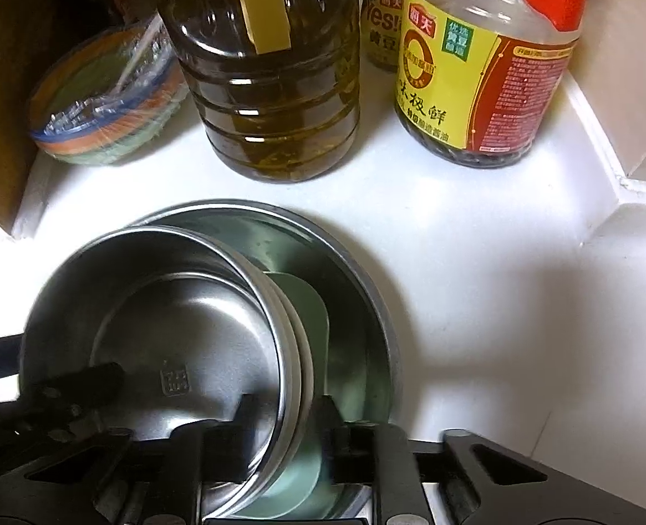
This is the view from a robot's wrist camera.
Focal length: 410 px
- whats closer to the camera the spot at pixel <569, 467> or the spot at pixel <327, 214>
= spot at pixel <569, 467>
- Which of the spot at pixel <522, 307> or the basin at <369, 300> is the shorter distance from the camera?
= basin at <369, 300>
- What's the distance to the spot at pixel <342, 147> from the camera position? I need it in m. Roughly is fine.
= 0.28
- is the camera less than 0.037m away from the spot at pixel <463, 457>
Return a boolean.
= False
